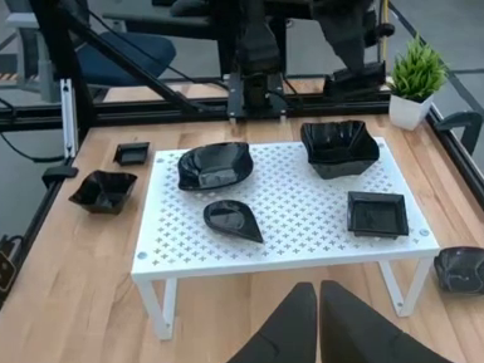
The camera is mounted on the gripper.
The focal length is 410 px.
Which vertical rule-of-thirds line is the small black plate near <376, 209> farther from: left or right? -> left
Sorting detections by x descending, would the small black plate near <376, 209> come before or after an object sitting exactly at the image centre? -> before
